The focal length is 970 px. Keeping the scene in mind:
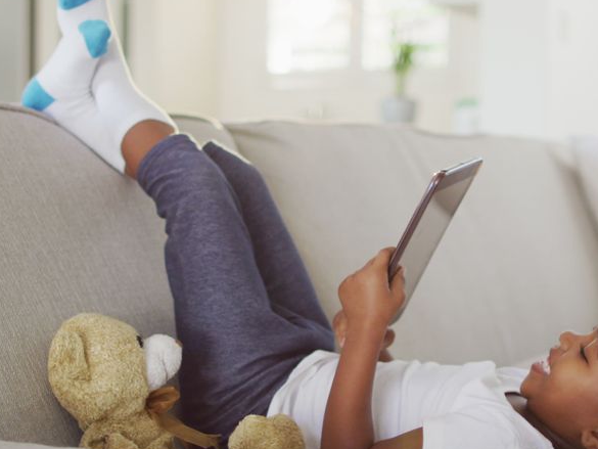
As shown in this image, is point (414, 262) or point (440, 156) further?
point (440, 156)

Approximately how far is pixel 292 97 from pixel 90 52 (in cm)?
461

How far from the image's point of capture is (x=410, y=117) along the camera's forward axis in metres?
4.59

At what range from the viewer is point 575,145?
2.44m

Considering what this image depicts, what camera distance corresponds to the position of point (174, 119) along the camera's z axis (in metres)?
1.50

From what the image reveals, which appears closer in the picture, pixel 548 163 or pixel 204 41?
pixel 548 163

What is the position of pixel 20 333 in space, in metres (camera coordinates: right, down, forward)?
(-0.28, 0.11, 1.00)

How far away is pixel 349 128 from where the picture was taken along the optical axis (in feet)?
6.02

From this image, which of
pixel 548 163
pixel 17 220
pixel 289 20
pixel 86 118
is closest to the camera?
pixel 17 220

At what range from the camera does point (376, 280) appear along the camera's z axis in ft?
3.32

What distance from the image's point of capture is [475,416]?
0.95 metres

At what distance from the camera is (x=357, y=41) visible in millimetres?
5724

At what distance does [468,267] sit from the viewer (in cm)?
182

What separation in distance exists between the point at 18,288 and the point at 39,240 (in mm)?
79

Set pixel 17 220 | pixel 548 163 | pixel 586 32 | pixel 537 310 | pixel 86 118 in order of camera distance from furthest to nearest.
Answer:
pixel 586 32
pixel 548 163
pixel 537 310
pixel 86 118
pixel 17 220

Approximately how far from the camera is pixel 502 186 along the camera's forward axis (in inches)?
82.5

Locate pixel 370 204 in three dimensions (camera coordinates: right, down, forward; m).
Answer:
(0.13, -0.04, 1.70)

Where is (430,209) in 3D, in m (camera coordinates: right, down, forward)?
(0.14, -0.02, 1.02)

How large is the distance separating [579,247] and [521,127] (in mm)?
1586

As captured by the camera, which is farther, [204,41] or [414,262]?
[204,41]

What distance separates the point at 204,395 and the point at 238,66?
513cm

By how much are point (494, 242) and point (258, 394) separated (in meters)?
0.93

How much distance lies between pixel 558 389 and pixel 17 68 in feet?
17.0
